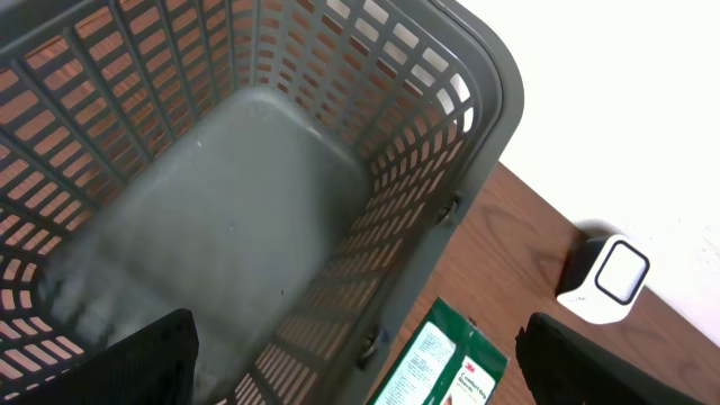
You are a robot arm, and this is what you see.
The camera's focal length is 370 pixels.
gap fingertips the grey basket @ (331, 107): 412 millimeters
